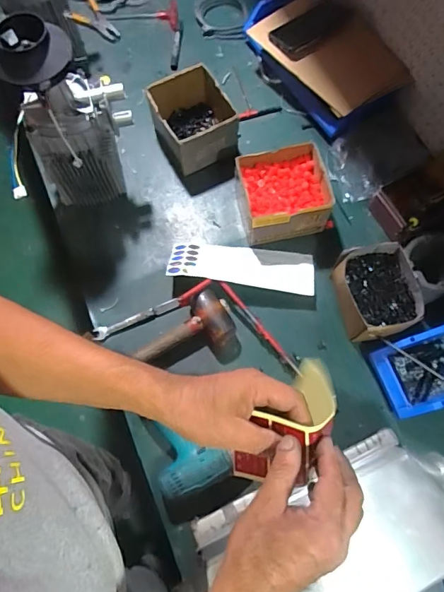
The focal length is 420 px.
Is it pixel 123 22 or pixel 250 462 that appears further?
pixel 123 22

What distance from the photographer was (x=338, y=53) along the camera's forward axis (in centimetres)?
83.9

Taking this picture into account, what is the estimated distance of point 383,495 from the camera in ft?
1.56

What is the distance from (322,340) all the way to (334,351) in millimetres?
28

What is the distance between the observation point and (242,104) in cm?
91.1

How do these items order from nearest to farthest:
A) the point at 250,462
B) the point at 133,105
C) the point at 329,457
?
the point at 329,457 → the point at 250,462 → the point at 133,105

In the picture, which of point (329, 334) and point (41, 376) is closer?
point (41, 376)

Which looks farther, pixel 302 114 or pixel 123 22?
pixel 123 22

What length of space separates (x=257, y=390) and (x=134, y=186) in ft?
1.98

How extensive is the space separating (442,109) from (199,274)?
1.799 ft

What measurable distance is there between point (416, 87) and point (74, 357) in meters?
0.82

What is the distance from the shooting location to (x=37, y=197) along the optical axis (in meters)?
1.59

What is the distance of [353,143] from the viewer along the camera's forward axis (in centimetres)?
84.2

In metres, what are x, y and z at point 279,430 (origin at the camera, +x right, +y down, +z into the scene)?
(0.054, 0.126, 0.394)

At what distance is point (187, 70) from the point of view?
2.716 ft

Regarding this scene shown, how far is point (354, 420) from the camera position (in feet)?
2.30

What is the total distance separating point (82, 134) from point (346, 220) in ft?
1.65

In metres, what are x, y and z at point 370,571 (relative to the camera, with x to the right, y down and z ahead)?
(0.160, 0.299, 0.454)

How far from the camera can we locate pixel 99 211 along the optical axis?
2.653 ft

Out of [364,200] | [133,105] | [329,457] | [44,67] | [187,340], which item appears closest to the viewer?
[329,457]

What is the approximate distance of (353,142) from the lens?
2.757 feet

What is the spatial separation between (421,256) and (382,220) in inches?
4.75

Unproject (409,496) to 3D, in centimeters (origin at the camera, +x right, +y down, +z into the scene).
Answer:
(21.4, 22.9, 48.0)
